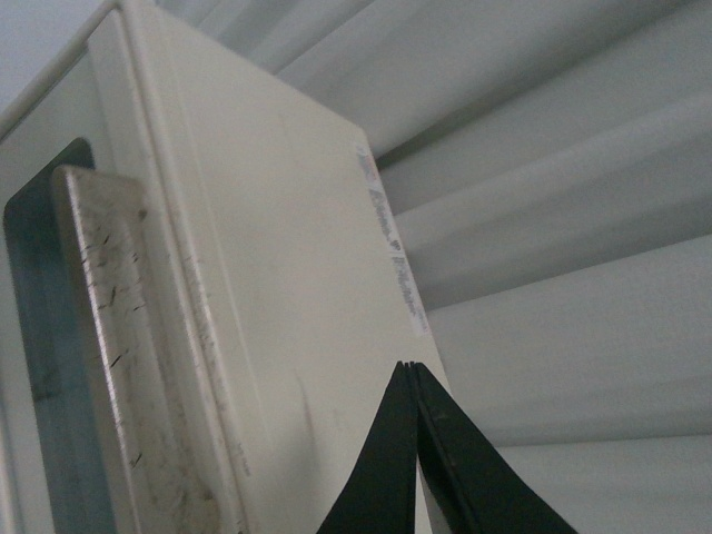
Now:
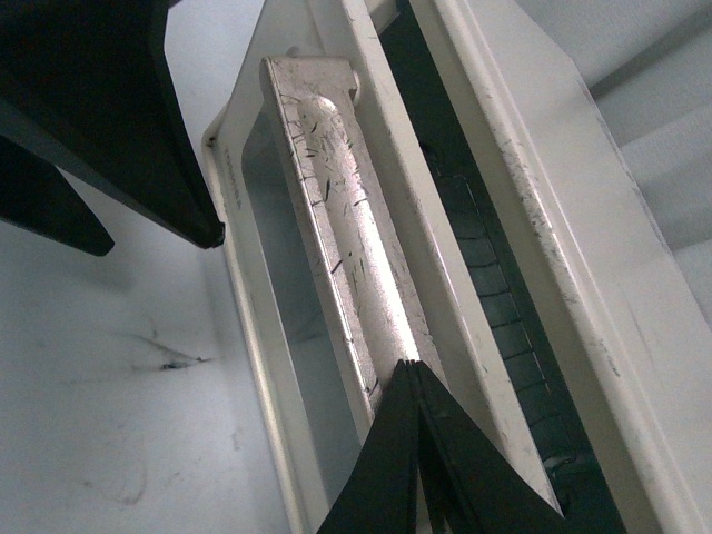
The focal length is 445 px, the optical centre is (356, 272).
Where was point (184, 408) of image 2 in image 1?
out of view
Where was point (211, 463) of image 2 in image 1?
out of view
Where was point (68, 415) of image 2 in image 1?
out of view
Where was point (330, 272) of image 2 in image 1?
moved
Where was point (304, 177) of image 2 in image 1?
moved
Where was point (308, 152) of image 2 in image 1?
moved
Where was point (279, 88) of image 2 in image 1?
moved
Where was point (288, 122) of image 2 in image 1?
moved
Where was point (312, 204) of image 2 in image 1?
moved
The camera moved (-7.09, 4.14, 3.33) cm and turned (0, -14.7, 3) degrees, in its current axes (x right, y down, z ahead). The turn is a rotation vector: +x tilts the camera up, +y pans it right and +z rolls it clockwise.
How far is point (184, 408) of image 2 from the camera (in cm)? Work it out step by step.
Same point in image 1: out of view, so can't triangulate
Depth by eye ~ 21.7 cm
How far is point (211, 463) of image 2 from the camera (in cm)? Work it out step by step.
Same point in image 1: out of view, so can't triangulate
Depth by eye ~ 21.3 cm
